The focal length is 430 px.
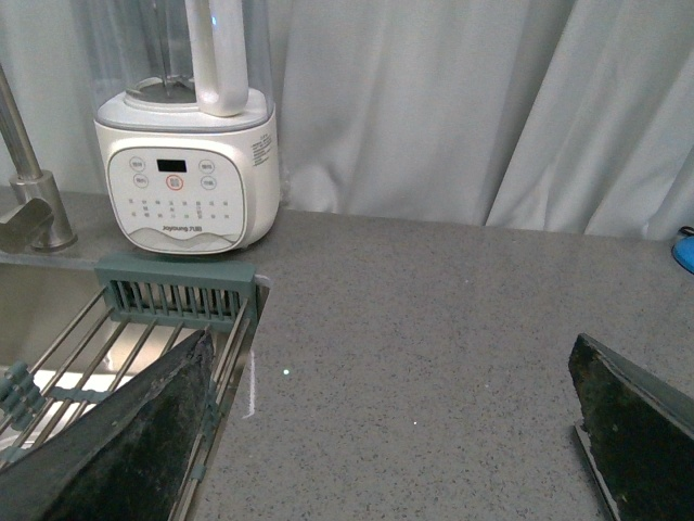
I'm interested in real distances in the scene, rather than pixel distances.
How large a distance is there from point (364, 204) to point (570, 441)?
0.424m

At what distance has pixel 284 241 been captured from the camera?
600mm

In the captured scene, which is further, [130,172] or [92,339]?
[92,339]

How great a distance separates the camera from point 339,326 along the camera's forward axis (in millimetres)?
464

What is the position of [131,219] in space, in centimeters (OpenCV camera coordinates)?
(-24.5, -5.4, 49.1)

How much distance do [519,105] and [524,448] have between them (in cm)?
44.5

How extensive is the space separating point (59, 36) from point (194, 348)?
669 millimetres

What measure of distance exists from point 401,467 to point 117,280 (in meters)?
0.403

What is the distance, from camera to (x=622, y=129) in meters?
0.595

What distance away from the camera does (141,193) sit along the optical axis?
0.474m

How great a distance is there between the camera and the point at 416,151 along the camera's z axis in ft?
2.010

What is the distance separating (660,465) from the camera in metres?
0.073

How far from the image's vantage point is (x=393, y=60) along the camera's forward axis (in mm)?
559

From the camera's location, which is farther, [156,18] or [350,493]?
[156,18]

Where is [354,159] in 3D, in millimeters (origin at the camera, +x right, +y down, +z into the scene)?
(11, -160, 645)

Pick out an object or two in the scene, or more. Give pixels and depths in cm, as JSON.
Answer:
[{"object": "drying rack", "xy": [179, 294], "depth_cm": 53.6}, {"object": "white blender", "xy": [190, 140], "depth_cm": 45.2}]

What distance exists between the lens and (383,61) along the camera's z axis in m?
0.564

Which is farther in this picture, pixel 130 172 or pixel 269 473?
pixel 130 172
